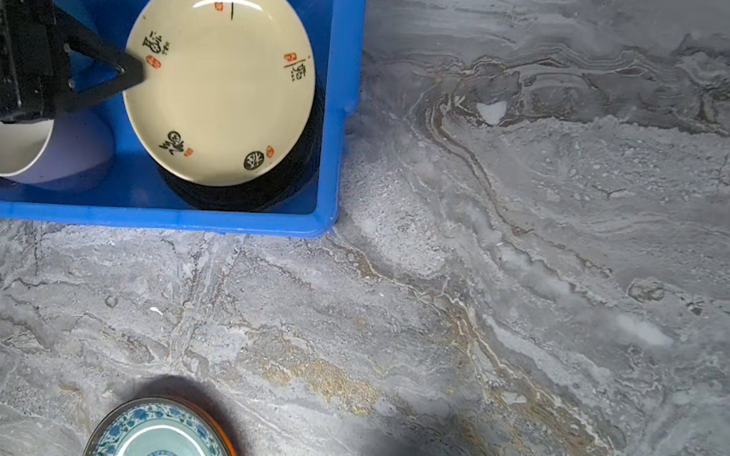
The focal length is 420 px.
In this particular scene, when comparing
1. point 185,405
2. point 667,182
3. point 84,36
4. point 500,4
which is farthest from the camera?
point 500,4

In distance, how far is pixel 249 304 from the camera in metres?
0.351

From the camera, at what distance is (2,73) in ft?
0.687

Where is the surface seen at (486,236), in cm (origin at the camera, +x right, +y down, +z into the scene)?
(8.7, 0.7, 34.8)

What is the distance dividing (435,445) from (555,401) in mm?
89

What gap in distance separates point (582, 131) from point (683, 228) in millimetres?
89

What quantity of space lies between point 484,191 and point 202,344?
26.5cm

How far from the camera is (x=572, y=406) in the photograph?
32.8cm

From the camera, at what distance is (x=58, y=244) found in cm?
37.1

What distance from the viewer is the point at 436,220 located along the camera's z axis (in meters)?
0.351

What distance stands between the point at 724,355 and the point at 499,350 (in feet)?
0.435

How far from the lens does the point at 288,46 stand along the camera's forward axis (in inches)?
12.82

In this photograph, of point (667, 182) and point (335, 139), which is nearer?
point (335, 139)

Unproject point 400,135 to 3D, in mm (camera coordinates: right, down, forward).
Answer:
(25, -72, 363)

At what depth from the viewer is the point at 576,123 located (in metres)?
0.355

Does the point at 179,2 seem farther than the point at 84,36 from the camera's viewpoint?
Yes

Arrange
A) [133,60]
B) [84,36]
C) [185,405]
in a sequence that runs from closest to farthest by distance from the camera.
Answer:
[84,36]
[133,60]
[185,405]

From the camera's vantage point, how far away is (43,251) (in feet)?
1.216

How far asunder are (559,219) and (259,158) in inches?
9.03

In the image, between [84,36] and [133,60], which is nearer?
[84,36]

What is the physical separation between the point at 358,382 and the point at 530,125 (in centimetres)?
23.0

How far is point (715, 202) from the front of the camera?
342mm

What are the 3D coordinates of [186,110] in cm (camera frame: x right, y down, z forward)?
(-15.2, -9.3, 33.1)
